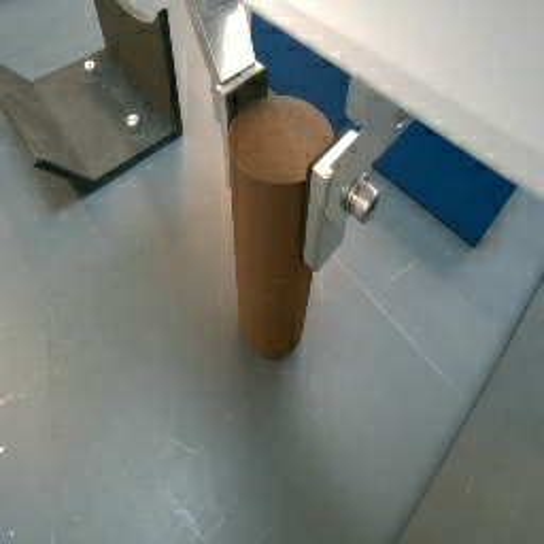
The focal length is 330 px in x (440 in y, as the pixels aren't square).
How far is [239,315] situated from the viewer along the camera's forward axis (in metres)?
0.191

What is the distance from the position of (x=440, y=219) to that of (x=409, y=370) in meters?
0.101

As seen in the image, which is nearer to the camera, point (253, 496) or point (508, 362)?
point (253, 496)

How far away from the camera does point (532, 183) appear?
6.0 cm

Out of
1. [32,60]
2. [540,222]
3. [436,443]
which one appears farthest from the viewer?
[32,60]

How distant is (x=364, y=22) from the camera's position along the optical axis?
73 millimetres

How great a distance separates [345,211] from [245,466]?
11.1 centimetres

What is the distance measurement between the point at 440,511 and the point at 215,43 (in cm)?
17.7

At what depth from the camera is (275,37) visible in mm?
280

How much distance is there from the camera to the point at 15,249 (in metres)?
0.218

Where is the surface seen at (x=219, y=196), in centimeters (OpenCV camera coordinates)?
(-3.4, -4.2, 24.7)

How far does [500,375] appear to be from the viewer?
0.183 m

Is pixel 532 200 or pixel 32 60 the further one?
pixel 32 60

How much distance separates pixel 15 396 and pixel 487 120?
0.223 meters

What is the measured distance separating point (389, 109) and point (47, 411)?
194 millimetres

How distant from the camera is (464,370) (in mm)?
196

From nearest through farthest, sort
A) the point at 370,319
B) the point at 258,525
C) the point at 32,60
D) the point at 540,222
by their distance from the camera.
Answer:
the point at 258,525
the point at 370,319
the point at 540,222
the point at 32,60

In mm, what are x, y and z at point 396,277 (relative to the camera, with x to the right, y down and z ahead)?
(88, 3, 223)

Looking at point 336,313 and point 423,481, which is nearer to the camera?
point 423,481

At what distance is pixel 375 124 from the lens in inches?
3.97

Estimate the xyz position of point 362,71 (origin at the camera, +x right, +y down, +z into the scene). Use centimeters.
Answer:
(2.3, -3.5, 7.7)

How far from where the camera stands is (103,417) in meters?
0.175
